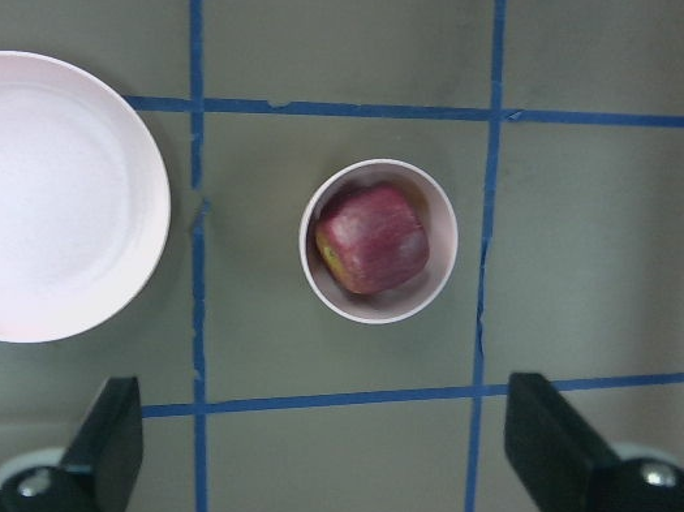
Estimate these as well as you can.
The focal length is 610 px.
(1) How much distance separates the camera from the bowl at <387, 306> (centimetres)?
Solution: 46.0
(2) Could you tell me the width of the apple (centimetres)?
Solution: 7.3
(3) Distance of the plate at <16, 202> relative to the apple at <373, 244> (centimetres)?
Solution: 25.6
